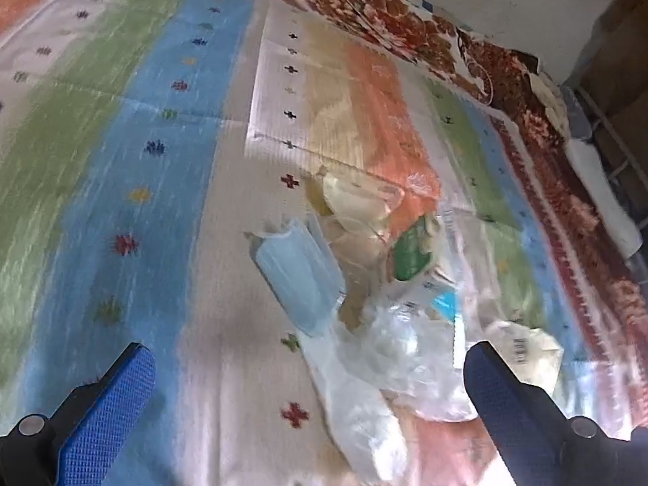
### Looking at this photo, what's the depth of the striped sheet seen at column 69, row 179? Roughly is fine.
28 cm.

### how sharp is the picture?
a bit blurry and grainy

### What is the longest dimension of the blue face mask seen at column 297, row 277? Roughly is fine.
9 cm.

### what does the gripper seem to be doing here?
it looks like it's reaching toward a pile of plastic wrappers and other litter, maybe to pick it up.

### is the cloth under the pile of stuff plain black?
no, it's a light cloth with colorful stripes and little stitched-looking marks.

